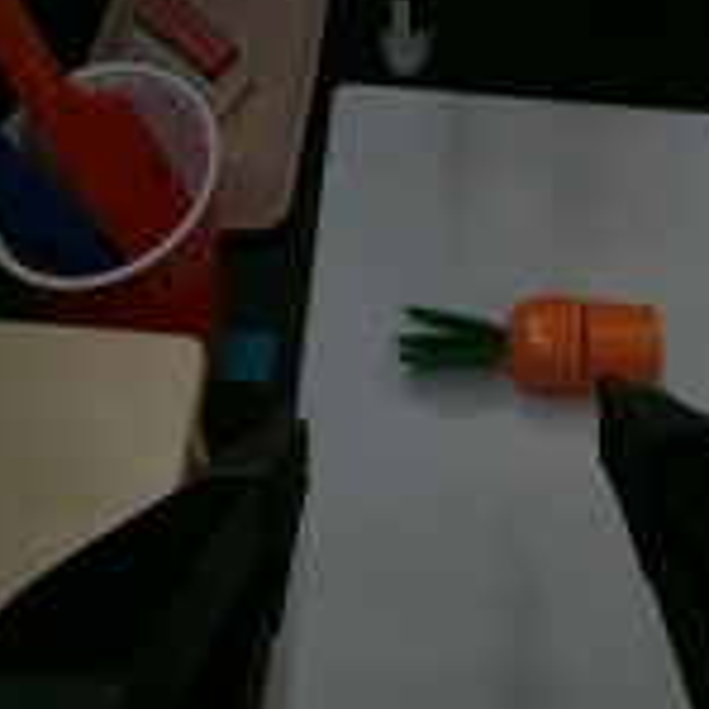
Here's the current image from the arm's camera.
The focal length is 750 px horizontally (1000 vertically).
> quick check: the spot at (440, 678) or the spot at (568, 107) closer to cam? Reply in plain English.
Between the spot at (440, 678) and the spot at (568, 107), the one more in the foreground is the spot at (440, 678).
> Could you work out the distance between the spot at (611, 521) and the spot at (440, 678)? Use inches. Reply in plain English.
The direct distance between the spot at (611, 521) and the spot at (440, 678) works out to 3.8 inches.
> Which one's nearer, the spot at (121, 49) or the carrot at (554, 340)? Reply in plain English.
Out of the spot at (121, 49) and the carrot at (554, 340), closest to the camera is the carrot at (554, 340).
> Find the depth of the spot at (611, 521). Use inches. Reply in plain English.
The spot at (611, 521) has a depth from the camera of 13.3 inches.
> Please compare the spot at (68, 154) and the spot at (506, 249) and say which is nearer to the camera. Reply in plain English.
Out of the spot at (68, 154) and the spot at (506, 249), closest to the camera is the spot at (68, 154).
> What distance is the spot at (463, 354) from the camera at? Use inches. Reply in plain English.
The range from the camera to the spot at (463, 354) is 14.3 inches.
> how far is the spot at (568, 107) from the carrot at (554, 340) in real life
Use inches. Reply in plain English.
The straight-line distance between the carrot at (554, 340) and the spot at (568, 107) is 5.9 inches.
